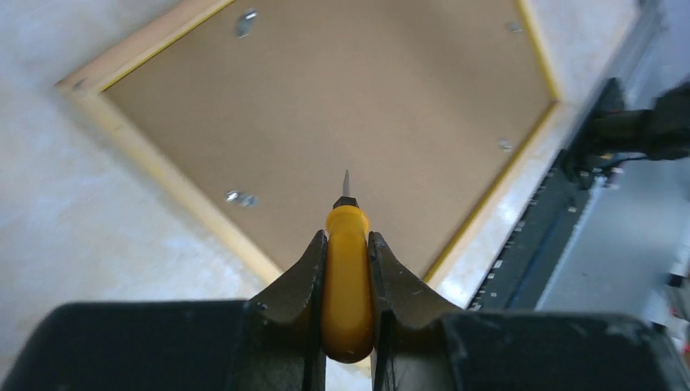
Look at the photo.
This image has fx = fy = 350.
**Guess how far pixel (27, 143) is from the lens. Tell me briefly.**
From the lens, pixel (27, 143) is about 208 millimeters away.

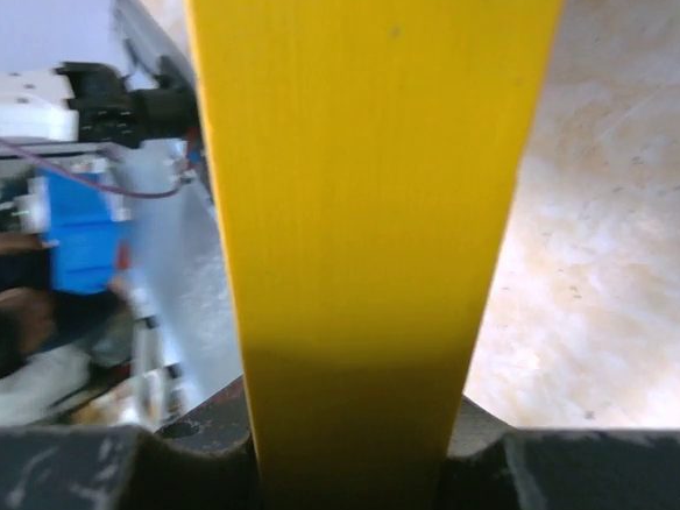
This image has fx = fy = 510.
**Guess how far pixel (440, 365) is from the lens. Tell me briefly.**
From the lens, pixel (440, 365) is about 61 millimeters away.

